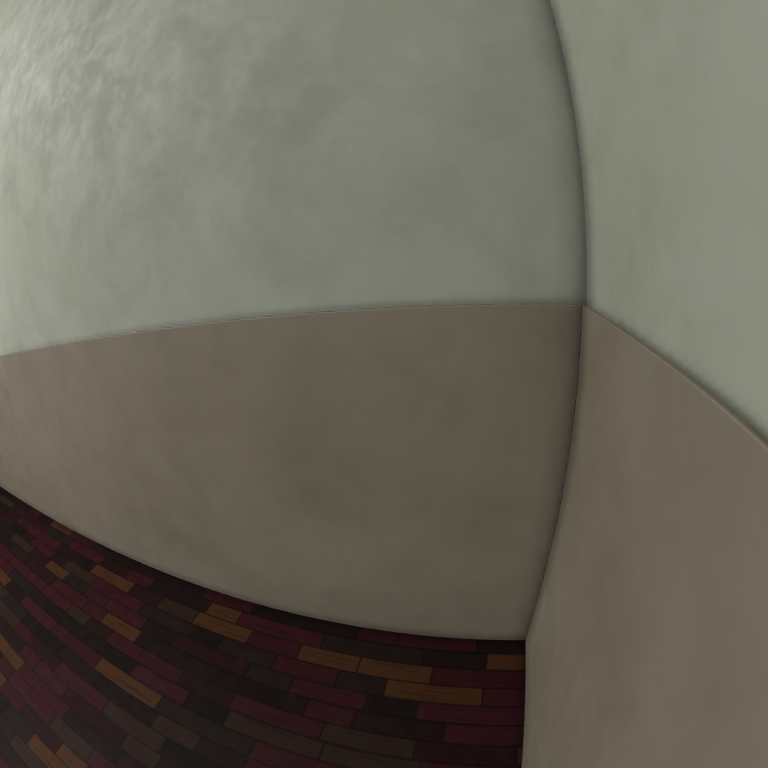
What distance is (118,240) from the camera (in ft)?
1.911

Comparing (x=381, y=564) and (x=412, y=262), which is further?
(x=381, y=564)

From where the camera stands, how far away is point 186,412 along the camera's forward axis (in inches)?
26.38

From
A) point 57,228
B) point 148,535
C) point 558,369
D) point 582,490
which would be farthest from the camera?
point 148,535

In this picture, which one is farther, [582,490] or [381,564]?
[381,564]

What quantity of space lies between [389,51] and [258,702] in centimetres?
118.9

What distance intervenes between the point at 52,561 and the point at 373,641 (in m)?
1.212

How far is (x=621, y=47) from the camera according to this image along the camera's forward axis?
18.6 centimetres

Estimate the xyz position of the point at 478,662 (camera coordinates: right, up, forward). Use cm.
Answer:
(20.7, -61.1, 66.6)

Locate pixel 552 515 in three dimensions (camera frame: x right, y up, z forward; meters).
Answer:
(0.279, -0.218, 0.565)

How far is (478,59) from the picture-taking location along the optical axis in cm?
36.2

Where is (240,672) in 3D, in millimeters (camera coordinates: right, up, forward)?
(-331, -665, 661)

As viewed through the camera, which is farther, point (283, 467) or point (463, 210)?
point (283, 467)

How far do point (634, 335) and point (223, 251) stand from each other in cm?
56.6

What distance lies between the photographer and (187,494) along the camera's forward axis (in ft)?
2.502

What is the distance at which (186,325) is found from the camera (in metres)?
0.600

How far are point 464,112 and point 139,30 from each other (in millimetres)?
689

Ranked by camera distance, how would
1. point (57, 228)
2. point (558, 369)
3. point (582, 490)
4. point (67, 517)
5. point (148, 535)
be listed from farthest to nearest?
point (67, 517), point (148, 535), point (57, 228), point (558, 369), point (582, 490)

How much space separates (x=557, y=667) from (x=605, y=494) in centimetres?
29.5

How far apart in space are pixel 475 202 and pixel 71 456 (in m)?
1.249

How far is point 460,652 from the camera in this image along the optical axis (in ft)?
2.294

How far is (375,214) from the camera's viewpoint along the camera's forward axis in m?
0.474

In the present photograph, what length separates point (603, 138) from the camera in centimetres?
29.2
